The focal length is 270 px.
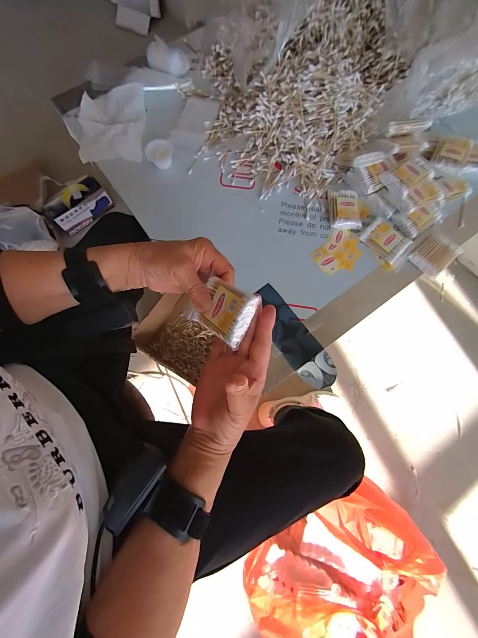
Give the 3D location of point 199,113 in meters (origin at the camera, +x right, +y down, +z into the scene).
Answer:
(-0.083, -0.427, 0.552)

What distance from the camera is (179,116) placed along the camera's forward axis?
0.547 m

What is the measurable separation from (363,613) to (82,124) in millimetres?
1082

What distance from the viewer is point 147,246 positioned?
301 millimetres

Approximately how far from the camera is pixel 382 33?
1.797 ft

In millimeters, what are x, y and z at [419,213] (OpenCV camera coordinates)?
(322, -188, 473)

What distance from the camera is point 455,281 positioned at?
0.942m

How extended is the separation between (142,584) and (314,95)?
710 millimetres

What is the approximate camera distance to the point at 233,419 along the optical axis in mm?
252

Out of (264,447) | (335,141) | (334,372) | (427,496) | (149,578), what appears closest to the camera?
(149,578)

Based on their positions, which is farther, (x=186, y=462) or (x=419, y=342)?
(x=419, y=342)

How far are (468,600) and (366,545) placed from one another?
65.6 cm

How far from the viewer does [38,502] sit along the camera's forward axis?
0.155 m

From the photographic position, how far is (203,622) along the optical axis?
0.710 metres

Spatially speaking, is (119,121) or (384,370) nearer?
(119,121)

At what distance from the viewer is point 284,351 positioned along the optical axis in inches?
17.12

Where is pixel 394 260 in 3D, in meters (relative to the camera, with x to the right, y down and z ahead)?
(0.269, -0.101, 0.459)

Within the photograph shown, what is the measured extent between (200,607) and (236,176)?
110.9 centimetres

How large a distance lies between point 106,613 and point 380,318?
3.077ft

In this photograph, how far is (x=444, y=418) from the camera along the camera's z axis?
0.819 metres

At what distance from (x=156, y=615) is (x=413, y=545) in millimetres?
430

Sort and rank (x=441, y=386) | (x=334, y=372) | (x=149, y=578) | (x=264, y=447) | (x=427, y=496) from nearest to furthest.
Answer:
(x=149, y=578)
(x=264, y=447)
(x=334, y=372)
(x=427, y=496)
(x=441, y=386)

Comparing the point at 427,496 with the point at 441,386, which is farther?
the point at 441,386
